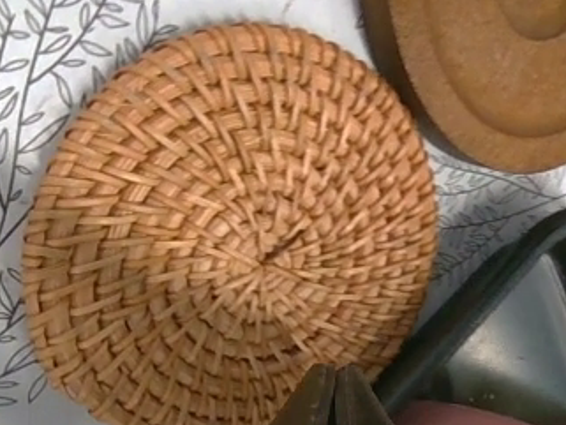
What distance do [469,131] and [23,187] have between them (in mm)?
102

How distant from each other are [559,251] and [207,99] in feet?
0.420

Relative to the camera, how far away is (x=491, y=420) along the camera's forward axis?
166 millimetres

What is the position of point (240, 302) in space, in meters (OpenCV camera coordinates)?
(-0.009, 0.020, 0.152)

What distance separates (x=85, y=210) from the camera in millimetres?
132

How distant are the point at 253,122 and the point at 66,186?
0.038m

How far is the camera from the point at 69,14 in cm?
12.9

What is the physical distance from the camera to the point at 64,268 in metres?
0.132

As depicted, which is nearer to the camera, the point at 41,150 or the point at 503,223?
the point at 41,150

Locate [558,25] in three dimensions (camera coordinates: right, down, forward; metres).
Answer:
(0.073, -0.050, 0.182)

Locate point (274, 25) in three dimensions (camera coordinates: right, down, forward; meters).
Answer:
(-0.001, -0.038, 0.145)

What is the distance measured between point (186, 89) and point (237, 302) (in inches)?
1.84

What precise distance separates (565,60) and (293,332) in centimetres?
10.4

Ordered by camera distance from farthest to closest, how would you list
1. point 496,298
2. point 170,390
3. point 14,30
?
point 496,298 → point 170,390 → point 14,30

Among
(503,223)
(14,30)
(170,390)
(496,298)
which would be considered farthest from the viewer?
(503,223)

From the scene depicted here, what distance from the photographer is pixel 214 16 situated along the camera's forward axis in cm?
14.2

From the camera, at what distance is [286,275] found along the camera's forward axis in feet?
0.514

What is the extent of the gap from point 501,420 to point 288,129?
0.091 meters

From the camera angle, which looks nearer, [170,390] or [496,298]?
[170,390]

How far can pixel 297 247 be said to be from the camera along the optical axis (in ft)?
0.516

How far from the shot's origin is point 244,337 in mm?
155

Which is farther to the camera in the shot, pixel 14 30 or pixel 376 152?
pixel 376 152

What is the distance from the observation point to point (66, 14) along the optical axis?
0.129 m
